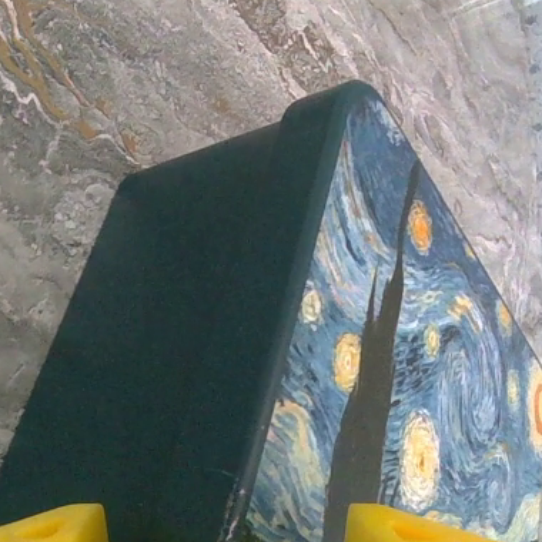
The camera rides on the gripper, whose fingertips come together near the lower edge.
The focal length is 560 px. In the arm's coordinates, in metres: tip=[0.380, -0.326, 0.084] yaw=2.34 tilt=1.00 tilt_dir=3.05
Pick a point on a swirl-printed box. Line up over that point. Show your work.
Swirl-printed box: pixel (183, 367)
Spot straight below the gripper: (225, 535)
Error right in the image ≈ 0.003 m
Error up in the image ≈ 0.029 m
Image right, in the arm's axes = (cos(yaw), sin(yaw)) = (cos(2.34), sin(2.34)) = (-0.696, 0.718)
Image up, in the arm's axes = (-sin(yaw), cos(yaw)) = (-0.718, -0.696)
Move = error right × image right + error up × image up = 0.003 × (-0.696, 0.718) + 0.029 × (-0.718, -0.696) = (-0.023, -0.018) m
Target = tip + move = (0.380, -0.326) + (-0.023, -0.018) = (0.357, -0.344) m
Distance to move = √((-0.023)² + (-0.018)²) = 0.029 m
Lined up already (within 0.02 m)? 0.029 ≥ 0.02, so no
